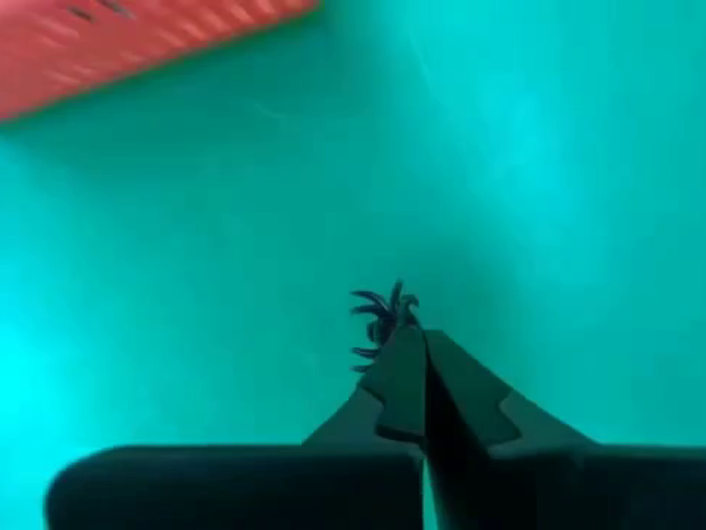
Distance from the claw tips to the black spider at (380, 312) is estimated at 2.5 centimeters.
